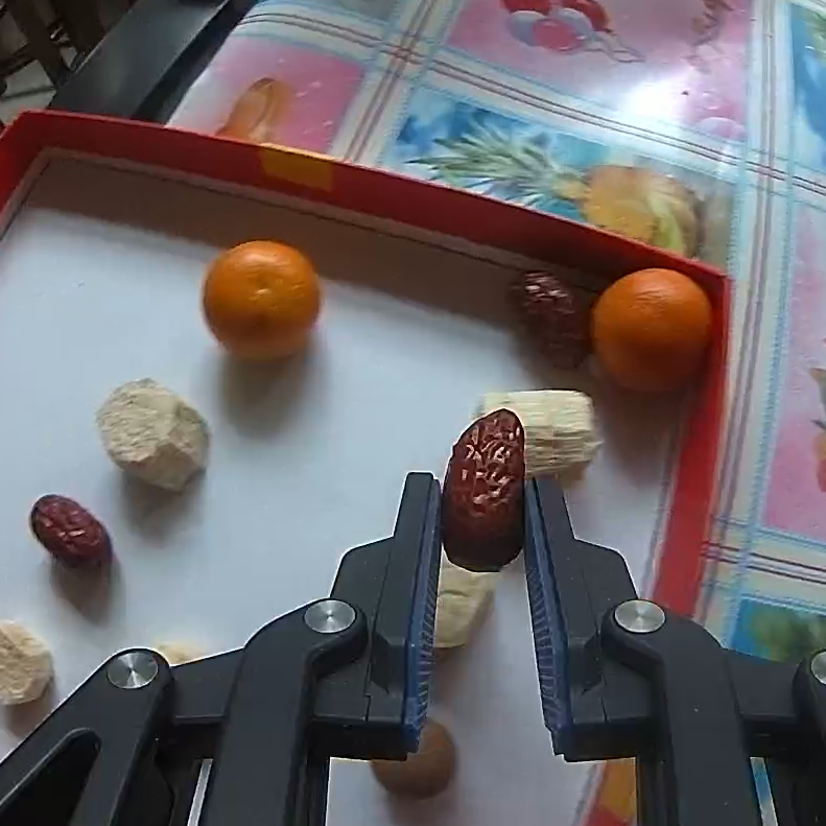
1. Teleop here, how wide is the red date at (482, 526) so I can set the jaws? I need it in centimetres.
It's about 1.5 centimetres across.
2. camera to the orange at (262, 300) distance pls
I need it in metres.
Around 0.161 metres.
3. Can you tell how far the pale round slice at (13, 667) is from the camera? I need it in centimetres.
Around 12.8 centimetres.
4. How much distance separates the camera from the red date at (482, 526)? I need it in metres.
About 0.114 metres from the camera.
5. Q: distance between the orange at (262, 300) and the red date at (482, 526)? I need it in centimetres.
The distance is about 8.6 centimetres.
